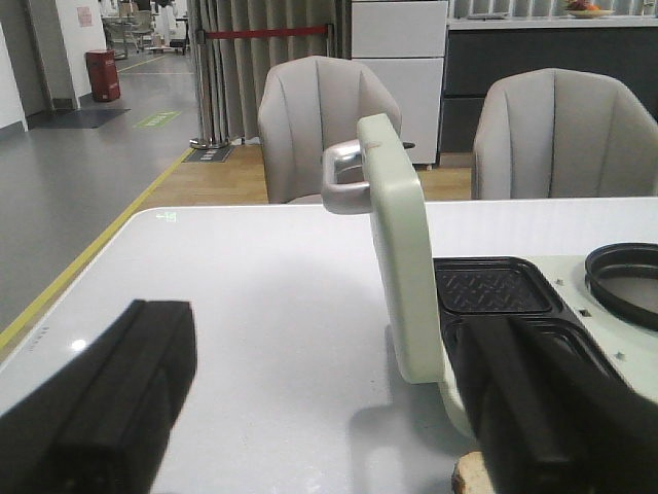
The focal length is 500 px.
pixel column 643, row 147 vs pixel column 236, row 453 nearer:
pixel column 236, row 453
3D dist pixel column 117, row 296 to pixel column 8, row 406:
199 mm
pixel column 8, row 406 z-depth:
477 mm
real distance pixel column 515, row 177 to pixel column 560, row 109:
212 mm
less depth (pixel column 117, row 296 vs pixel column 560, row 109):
pixel column 117, row 296
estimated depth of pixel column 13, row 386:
502 mm
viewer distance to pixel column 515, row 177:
1369 mm
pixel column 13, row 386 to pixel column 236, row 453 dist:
247 mm
